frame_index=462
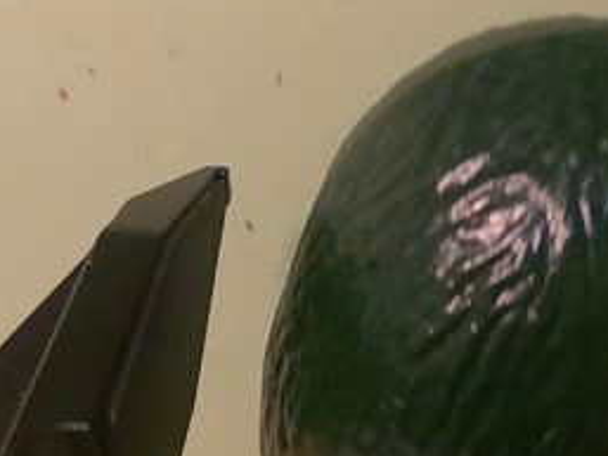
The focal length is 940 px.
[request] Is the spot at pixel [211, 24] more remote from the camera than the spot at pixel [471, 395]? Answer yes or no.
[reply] Yes.
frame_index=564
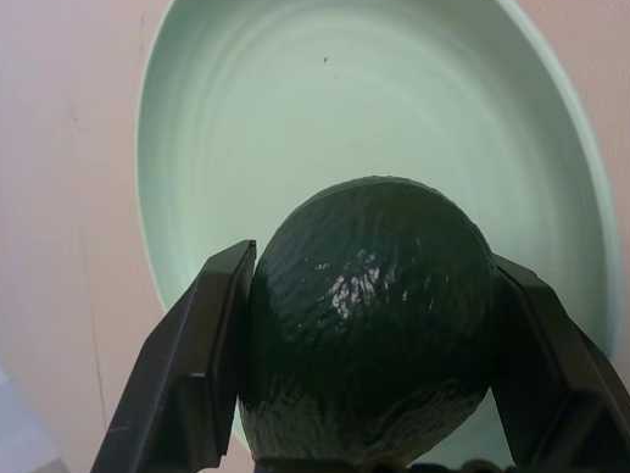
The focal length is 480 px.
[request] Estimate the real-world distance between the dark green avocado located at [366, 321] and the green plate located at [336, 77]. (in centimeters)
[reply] About 9.2 cm.
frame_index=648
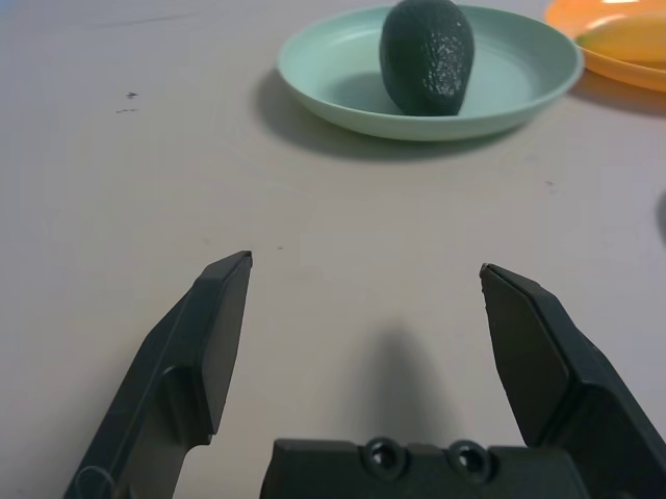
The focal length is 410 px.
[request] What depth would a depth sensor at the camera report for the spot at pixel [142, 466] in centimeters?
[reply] About 6.9 cm.
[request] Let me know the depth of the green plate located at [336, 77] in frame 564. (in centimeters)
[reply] About 15.2 cm.
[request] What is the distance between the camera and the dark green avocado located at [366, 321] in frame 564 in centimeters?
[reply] About 8.6 cm.
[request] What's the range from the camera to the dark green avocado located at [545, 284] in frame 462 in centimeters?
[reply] About 8.8 cm.
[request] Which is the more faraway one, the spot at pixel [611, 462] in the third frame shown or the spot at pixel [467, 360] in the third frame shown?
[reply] The spot at pixel [467, 360] in the third frame shown.
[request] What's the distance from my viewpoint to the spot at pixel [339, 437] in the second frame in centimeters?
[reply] About 9.2 cm.
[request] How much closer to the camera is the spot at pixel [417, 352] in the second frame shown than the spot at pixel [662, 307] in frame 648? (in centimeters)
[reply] 6.9 cm.
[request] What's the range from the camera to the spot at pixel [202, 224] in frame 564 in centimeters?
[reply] About 21.8 cm.
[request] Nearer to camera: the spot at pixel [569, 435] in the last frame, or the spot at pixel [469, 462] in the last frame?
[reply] The spot at pixel [469, 462] in the last frame.
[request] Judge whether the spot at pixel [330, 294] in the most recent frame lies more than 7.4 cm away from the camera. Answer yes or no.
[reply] Yes.
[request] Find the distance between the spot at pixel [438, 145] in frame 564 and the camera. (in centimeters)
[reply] About 13.4 cm.
